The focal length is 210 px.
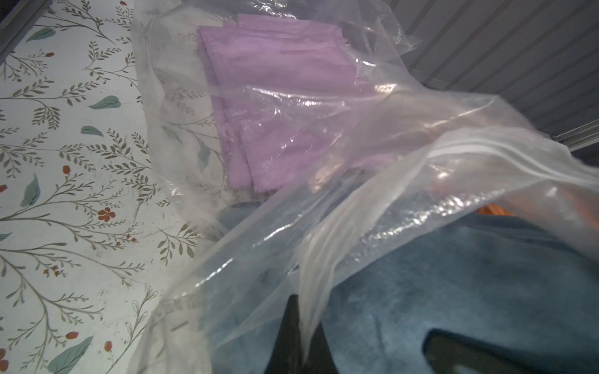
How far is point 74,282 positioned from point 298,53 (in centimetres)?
37.8

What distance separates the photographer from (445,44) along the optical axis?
1.349 ft

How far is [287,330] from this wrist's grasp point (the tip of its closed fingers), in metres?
0.024

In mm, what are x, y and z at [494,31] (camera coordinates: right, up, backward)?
(360, 266, -383)

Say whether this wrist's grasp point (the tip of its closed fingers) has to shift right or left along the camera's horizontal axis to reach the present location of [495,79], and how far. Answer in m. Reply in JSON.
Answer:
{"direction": "right", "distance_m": 0.437}

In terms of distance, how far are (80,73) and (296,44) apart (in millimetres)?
292

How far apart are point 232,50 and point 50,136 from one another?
24.3cm

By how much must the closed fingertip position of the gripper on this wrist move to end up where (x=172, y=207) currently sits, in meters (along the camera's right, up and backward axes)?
(-0.147, 0.028, -0.149)

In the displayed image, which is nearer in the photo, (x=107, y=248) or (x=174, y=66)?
(x=107, y=248)

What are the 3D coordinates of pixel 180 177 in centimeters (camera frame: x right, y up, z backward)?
(-14.5, 1.0, -25.7)

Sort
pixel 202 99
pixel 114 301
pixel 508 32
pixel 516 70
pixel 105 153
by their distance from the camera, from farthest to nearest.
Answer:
pixel 516 70
pixel 508 32
pixel 202 99
pixel 105 153
pixel 114 301

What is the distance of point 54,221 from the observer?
209 mm

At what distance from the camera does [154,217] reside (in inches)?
9.26

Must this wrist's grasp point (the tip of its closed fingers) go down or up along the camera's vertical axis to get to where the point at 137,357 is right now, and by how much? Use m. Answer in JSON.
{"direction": "down", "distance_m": 0.099}

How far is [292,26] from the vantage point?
0.355 metres

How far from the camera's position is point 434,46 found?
416 millimetres

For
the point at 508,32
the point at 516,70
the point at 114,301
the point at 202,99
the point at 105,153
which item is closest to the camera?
the point at 114,301

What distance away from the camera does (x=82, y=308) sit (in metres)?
0.195

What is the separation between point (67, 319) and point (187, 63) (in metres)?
0.311

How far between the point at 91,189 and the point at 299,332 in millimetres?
277

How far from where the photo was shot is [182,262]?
229 mm

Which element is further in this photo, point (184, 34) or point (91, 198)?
point (184, 34)

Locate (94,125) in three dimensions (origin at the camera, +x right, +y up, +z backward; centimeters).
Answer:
(-24.3, 6.8, -24.8)

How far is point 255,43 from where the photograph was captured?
0.333 meters

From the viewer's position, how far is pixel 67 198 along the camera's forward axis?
0.717ft

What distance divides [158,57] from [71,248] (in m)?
0.250
